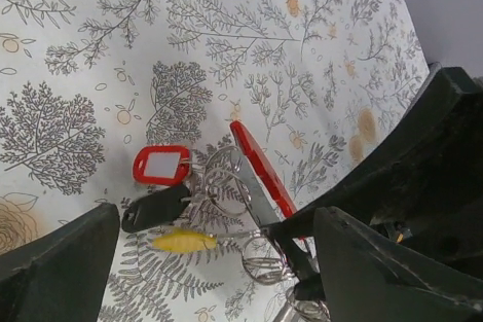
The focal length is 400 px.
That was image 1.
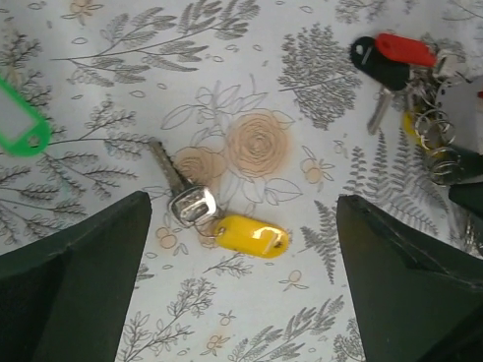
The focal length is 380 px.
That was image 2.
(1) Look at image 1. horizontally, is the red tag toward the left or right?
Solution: Left
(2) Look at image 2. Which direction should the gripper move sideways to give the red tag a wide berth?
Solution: Left
